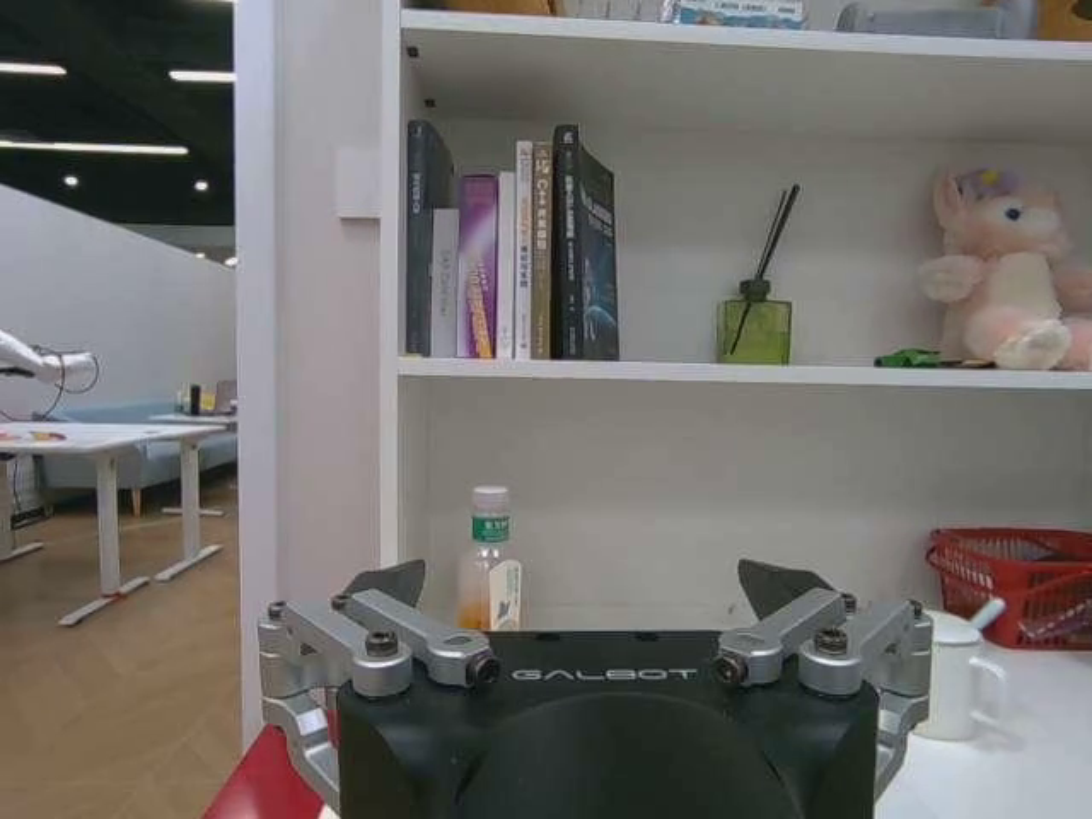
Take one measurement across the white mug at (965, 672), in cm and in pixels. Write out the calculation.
Physical span ≈ 10.3 cm
Edges: (958, 739), (971, 626)
Span in the image = sqrt((971 - 958)^2 + (739 - 626)^2) = 114 px
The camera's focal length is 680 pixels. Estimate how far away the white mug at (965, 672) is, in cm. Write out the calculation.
Depth = focal length * physical span / span in the image = 680 * 10.3 / 114 = 61.4 cm
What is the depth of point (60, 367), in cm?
259.0
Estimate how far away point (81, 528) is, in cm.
417.7
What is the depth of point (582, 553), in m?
0.950
